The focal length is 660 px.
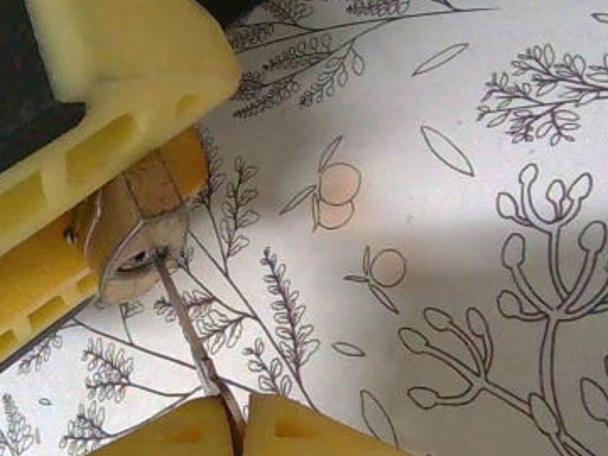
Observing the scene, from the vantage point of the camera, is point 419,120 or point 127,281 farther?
point 419,120

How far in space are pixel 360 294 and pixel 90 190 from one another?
0.180 ft

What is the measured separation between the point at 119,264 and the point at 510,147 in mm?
66

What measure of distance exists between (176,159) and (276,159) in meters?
0.030

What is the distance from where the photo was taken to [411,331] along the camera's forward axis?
0.114 m

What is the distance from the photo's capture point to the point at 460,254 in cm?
11.3

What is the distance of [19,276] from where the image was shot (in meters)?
0.103

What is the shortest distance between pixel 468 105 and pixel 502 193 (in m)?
0.018

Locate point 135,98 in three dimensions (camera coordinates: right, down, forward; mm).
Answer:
(-20, -15, 76)

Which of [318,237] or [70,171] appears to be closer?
[70,171]

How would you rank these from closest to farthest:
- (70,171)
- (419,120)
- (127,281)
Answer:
(70,171), (127,281), (419,120)

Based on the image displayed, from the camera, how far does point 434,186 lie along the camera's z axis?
0.389 feet

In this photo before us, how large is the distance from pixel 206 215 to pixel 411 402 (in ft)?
0.203

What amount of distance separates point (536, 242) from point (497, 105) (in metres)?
0.025

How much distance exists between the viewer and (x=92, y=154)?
82 mm

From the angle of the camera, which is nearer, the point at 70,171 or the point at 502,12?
the point at 70,171

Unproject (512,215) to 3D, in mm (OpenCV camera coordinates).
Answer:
(33, -2, 110)

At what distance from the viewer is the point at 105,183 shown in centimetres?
8.7

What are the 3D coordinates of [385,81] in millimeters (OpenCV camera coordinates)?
(16, -29, 130)

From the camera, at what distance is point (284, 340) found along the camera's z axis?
127mm

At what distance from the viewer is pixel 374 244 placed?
0.401 feet

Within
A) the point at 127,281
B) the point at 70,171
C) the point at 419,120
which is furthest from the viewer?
the point at 419,120

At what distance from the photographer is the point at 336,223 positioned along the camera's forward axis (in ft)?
0.419
